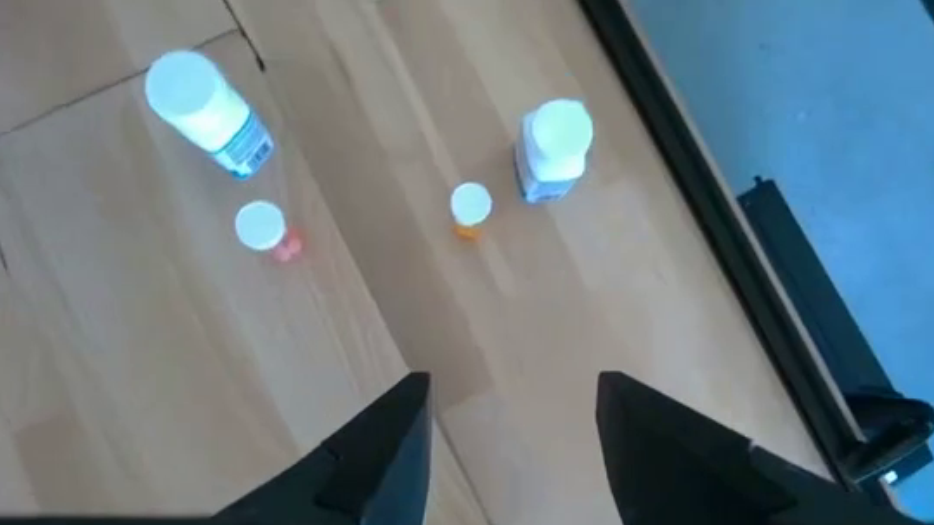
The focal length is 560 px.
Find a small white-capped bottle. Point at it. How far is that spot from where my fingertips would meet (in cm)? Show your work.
Where the fingertips would meet: pixel (504, 397), depth: about 10.9 cm
Small white-capped bottle: pixel (194, 99), depth: about 29.6 cm
Forward = object depth - fingertip depth = 29.6 - 10.9 = 18.7 cm
Right of the fingertips: about -14.6 cm
Down from the fingertips: about -12.6 cm
Straight-line distance = sqrt(forward^2 + right^2 + down^2) = sqrt(18.7^2 + (-14.6)^2 + (-12.6)^2) = 26.9 cm
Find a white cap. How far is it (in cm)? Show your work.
Position in the image: (259, 219)
Opposite edges: (236, 226), (285, 226)
Apparent size = 285 - 236 = 49 px
True size: about 2.7 cm
Distance = focal length * true size / apparent size = 560 * 2.7 / 49 = 30.9 cm
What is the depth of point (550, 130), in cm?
35.0
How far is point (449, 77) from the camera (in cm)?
43.9
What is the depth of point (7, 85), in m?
0.42
